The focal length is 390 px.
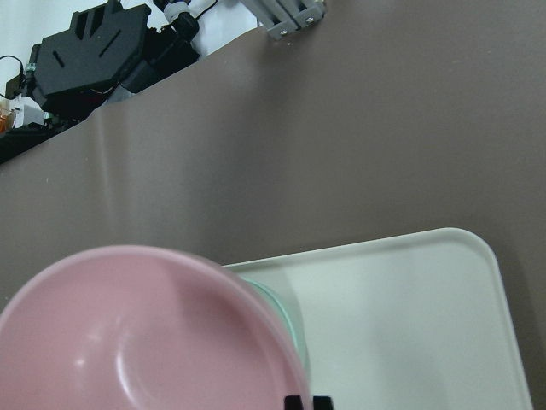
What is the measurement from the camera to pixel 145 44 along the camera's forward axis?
58.4cm

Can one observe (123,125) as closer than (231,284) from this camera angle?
No

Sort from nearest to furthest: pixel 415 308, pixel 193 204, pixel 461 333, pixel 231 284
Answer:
pixel 231 284
pixel 461 333
pixel 415 308
pixel 193 204

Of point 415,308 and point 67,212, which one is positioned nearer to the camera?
point 415,308

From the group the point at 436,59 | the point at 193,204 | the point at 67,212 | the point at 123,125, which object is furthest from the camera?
the point at 67,212

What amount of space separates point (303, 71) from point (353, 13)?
0.260ft

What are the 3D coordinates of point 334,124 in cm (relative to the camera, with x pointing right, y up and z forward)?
(6.4, 8.4, 41.7)

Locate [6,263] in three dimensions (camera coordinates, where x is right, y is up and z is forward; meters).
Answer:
(-0.482, -0.108, 0.709)

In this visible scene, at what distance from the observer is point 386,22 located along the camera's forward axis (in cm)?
40.4

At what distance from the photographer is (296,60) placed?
0.454 m

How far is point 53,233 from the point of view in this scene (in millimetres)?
648

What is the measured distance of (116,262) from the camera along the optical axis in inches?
7.43

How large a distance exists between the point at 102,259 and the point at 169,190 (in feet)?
1.140

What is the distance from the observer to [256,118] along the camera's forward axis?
1.545ft

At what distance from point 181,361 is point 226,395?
2.9 centimetres

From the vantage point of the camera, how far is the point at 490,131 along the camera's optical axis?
0.340 metres

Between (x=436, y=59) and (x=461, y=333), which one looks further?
(x=436, y=59)

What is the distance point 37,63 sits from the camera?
0.681 meters

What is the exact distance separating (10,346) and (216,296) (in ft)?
0.321

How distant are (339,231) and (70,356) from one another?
264 mm

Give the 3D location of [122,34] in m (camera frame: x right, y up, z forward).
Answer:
(-0.230, 0.256, 0.597)

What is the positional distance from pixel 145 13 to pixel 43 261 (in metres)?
0.430

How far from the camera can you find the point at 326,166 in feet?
1.359
